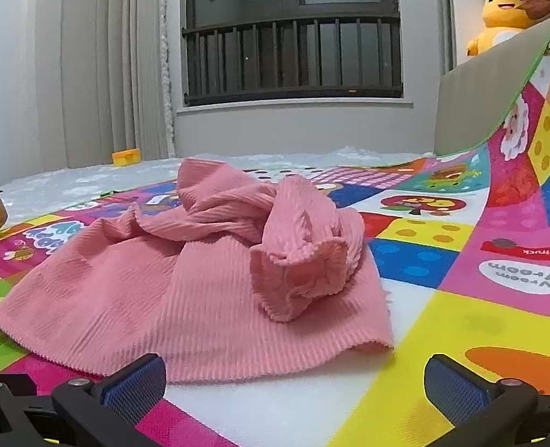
Answer this for the image: the spot at pixel (29, 288) closer to the camera than the spot at pixel (498, 47)?
1. Yes
2. No
Answer:
1. Yes
How far is the spot at pixel (185, 340) located from the spot at pixel (214, 3)?
1. 267.8 centimeters
2. 137.0 centimeters
Answer:
1. 267.8 centimeters
Give me the difference in range between the spot at pixel (321, 3) and the spot at pixel (310, 290), the first being farther.
1. 71.7 centimeters
2. 141.6 centimeters
3. 199.0 centimeters
4. 100.7 centimeters
Answer:
3. 199.0 centimeters
Between the spot at pixel (281, 80) and the spot at pixel (185, 340), which is further from where the shot was taken?
1. the spot at pixel (185, 340)
2. the spot at pixel (281, 80)
Answer:
2. the spot at pixel (281, 80)
